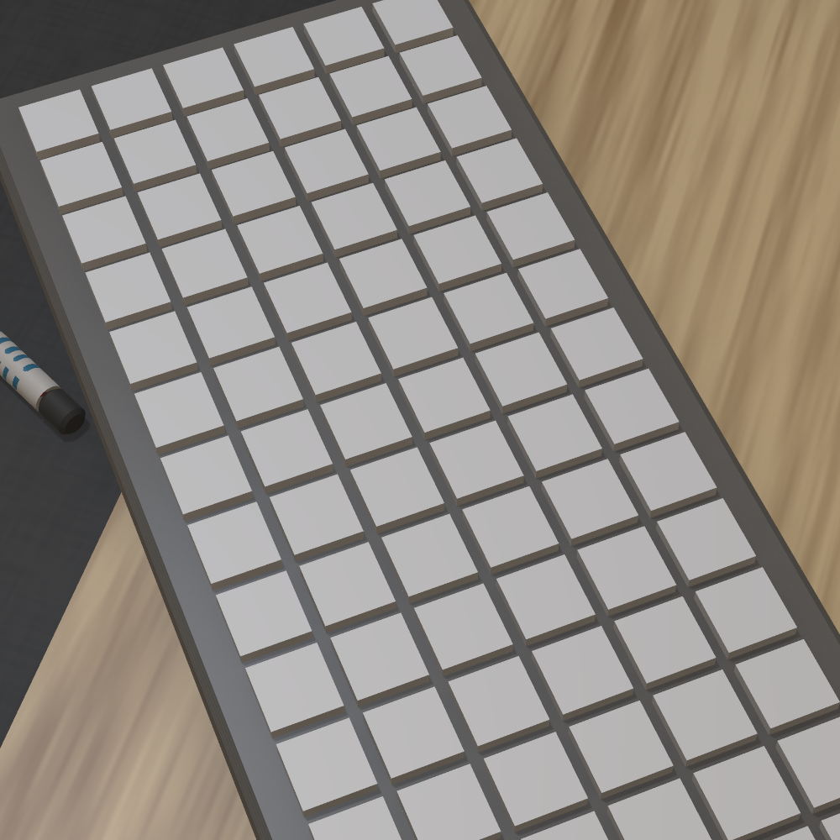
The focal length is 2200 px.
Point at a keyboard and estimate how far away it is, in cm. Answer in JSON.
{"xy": [417, 448], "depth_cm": 49.1}
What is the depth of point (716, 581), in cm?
47.4
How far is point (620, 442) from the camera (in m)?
0.492
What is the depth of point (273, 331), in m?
0.514
